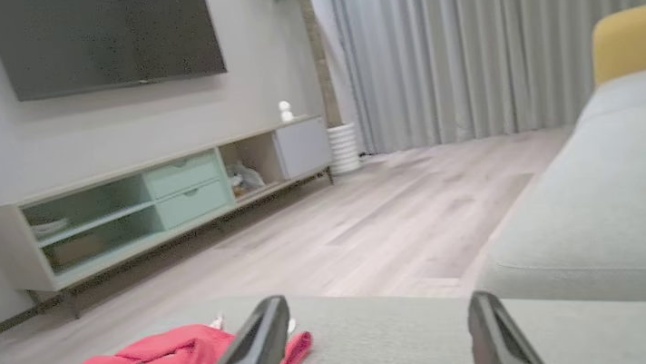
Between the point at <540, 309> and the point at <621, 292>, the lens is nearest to the point at <540, 309>.
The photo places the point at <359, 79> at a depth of 4.1 meters.
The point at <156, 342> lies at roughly 0.4 meters from the camera.
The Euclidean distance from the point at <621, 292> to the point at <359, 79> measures 3.8 meters.
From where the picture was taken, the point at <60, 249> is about 2.1 meters away.
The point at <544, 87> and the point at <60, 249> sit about 3.2 meters from each other.
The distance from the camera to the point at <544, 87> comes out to 3.3 meters.
